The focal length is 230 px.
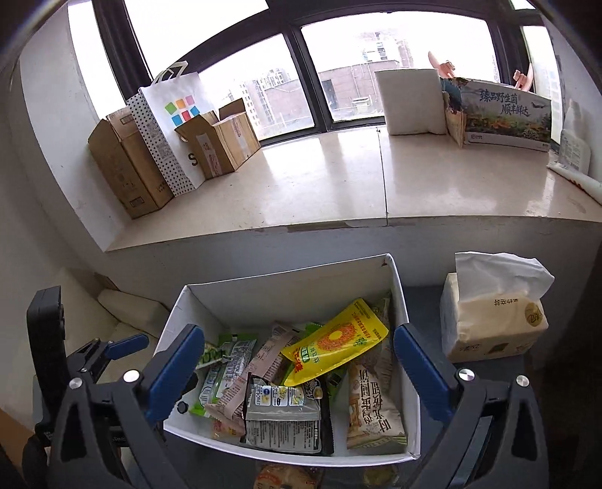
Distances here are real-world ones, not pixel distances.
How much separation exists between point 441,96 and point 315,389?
0.641 metres

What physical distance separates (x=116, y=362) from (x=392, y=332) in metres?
1.122

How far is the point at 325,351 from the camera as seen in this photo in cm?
23.6

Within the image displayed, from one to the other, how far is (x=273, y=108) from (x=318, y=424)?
2.925 feet

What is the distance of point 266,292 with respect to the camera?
299 mm

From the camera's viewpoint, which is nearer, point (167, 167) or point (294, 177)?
point (294, 177)

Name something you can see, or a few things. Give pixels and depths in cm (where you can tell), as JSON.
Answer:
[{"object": "tissue pack", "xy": [493, 320]}, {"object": "white open box", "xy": [294, 286], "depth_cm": 28.4}, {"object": "round-biscuit packet", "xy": [290, 478]}, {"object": "grey-black packet", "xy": [282, 418], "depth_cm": 20.1}, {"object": "paper bag", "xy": [170, 127], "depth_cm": 54.7}, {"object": "yellow pouch", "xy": [335, 342], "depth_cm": 24.0}]

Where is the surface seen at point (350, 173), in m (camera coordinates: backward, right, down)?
(-0.394, 0.097, -0.159)

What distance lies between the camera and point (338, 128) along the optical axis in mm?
676

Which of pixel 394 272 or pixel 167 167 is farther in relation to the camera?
pixel 167 167

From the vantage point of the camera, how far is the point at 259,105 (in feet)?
2.318

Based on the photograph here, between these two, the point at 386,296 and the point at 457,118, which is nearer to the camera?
the point at 386,296

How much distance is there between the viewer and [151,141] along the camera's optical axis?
0.550m

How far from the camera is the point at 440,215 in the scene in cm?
24.3

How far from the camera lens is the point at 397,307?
222mm

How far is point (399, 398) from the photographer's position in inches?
7.89

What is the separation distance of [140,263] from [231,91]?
0.691 meters

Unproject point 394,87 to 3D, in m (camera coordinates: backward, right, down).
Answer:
(-0.401, 0.233, -0.413)
